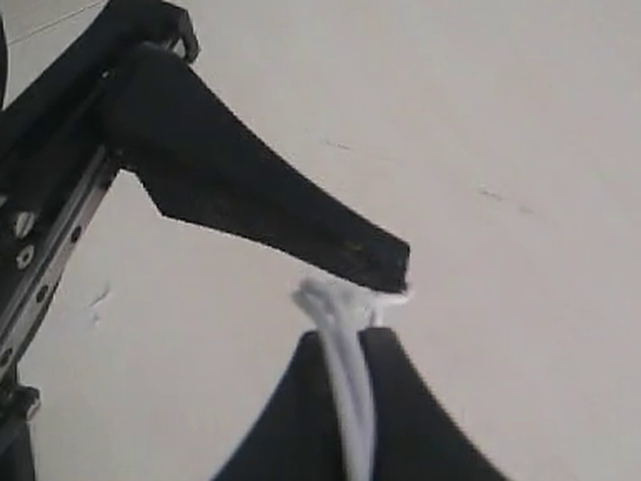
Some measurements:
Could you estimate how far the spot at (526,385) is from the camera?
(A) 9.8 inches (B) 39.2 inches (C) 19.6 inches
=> C
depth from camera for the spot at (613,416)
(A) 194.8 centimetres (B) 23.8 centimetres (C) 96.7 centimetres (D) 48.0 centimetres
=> D
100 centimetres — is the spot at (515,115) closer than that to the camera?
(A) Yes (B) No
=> A
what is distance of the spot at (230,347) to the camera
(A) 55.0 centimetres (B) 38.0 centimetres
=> A
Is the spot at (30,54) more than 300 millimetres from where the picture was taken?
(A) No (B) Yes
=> B
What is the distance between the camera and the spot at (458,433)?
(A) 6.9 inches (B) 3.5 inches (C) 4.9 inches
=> B
